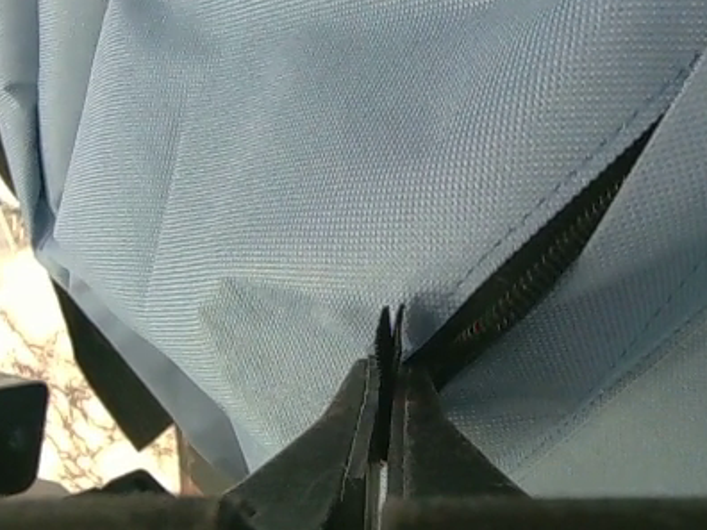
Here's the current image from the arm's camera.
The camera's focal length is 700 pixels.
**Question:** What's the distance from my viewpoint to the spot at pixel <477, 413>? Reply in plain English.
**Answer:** Depth: 15.6cm.

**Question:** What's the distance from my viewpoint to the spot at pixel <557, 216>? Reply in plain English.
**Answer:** Depth: 12.8cm.

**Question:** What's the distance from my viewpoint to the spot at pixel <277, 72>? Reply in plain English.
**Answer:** Depth: 17.0cm.

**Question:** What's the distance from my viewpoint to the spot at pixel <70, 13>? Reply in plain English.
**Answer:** Depth: 22.6cm.

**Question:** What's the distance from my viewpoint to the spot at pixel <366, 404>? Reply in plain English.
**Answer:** Depth: 11.5cm.

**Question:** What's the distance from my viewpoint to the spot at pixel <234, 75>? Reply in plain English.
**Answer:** Depth: 17.9cm.

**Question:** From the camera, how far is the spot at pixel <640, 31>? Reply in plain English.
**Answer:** Around 11.4cm.

